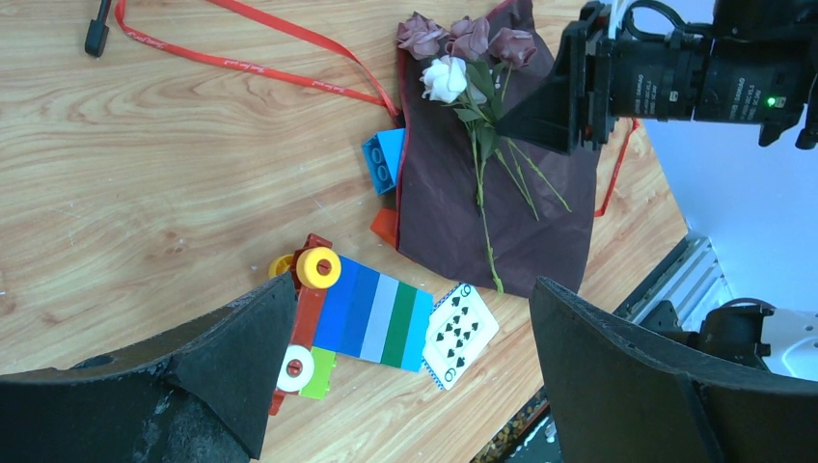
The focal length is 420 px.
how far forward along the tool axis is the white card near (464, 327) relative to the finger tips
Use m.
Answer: The white card near (464, 327): 0.101 m.
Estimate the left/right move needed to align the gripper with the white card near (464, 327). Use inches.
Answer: 1.8 in right, approximately.
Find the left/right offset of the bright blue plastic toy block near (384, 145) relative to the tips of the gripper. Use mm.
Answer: 26 mm left.
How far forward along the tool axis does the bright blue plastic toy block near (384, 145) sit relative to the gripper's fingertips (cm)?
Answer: 19.8 cm from the fingertips.
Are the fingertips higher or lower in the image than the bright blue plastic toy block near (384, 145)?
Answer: In the image, the fingertips appear lower than the bright blue plastic toy block near (384, 145).
